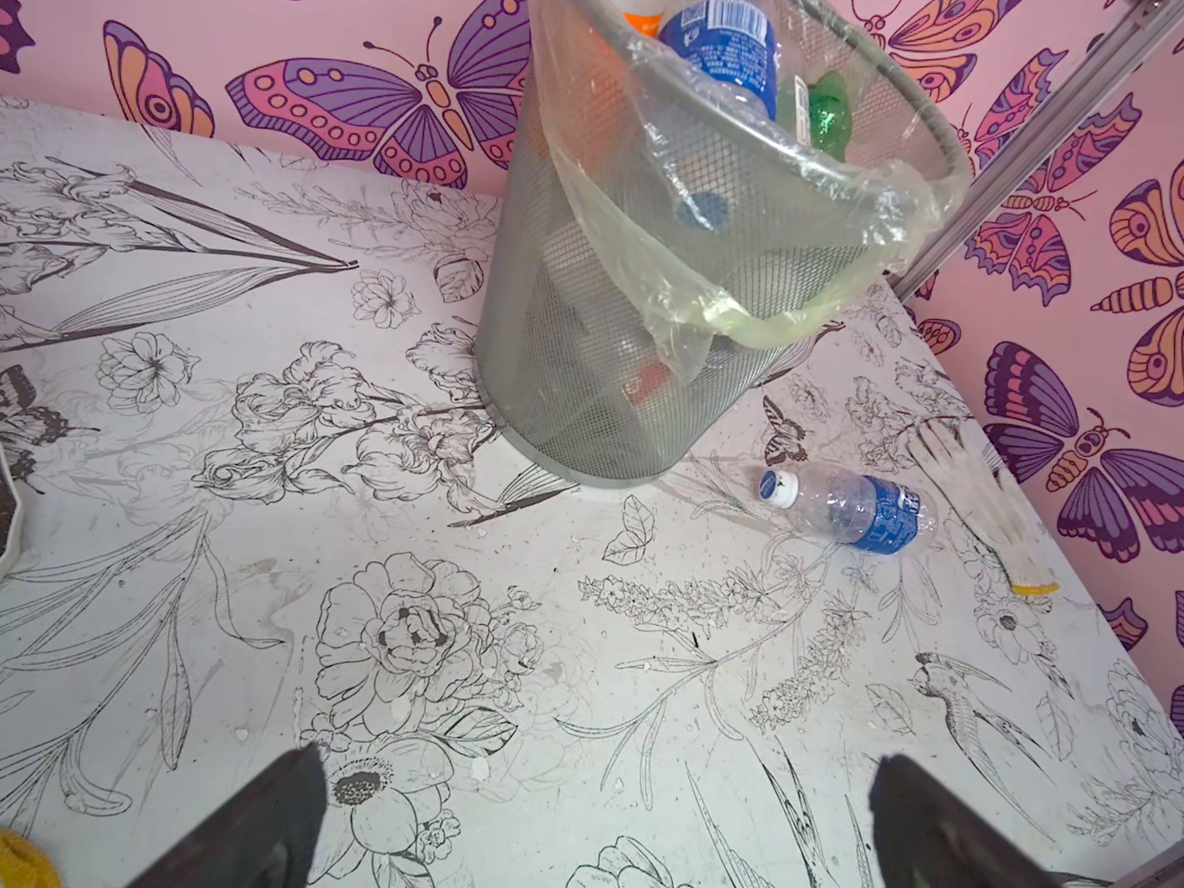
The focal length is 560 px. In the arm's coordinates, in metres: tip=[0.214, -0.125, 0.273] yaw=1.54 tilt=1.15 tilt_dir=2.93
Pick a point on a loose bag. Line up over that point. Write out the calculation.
Loose bag: at (779, 263)
Spot straight below the gripper: (413, 874)
Error right in the picture ~ 0.098 m
Error up in the picture ~ 0.212 m
Picture right, in the arm's axes = (cos(yaw), sin(yaw)) = (cos(1.54), sin(1.54)) = (0.031, 1.000)
Picture up, in the arm's axes = (-sin(yaw), cos(yaw)) = (-1.000, 0.031)
Move = error right * picture right + error up * picture up = 0.098 * (0.031, 1.000) + 0.212 * (-1.000, 0.031) = (-0.209, 0.105) m
Target = tip + move = (0.214, -0.125) + (-0.209, 0.105) = (0.005, -0.020) m
Length of the move = sqrt((-0.209)**2 + 0.105**2) = 0.234 m
Lined up already (within 0.02 m)? 0.234 >= 0.02, so no
